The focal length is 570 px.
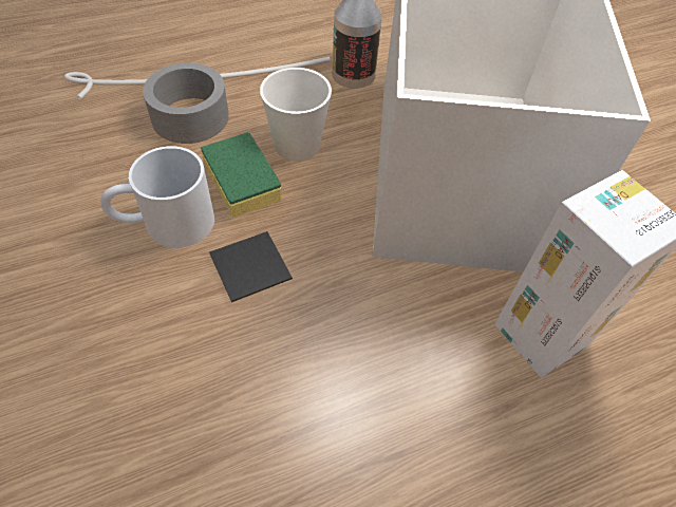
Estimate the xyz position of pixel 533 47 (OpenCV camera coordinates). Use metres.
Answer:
(0.252, -0.265, 0.728)

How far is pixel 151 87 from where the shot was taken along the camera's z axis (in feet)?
2.32

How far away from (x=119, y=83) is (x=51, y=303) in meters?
0.35

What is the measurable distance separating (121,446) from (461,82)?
2.007ft

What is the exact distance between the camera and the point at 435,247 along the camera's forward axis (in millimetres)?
604

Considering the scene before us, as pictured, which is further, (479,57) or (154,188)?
(479,57)

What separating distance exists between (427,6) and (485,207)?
0.30 meters

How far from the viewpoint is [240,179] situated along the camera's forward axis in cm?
64.8

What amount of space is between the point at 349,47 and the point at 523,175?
0.35 m

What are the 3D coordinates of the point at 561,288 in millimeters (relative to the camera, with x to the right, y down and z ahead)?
(186, 29, 470)

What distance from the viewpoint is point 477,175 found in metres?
0.51

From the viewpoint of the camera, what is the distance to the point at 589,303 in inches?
17.64

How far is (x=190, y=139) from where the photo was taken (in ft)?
2.35

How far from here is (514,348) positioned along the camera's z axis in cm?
57.0

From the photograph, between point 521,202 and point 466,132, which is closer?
point 466,132

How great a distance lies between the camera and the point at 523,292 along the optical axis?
51.8cm

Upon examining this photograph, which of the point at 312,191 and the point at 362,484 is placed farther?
the point at 312,191
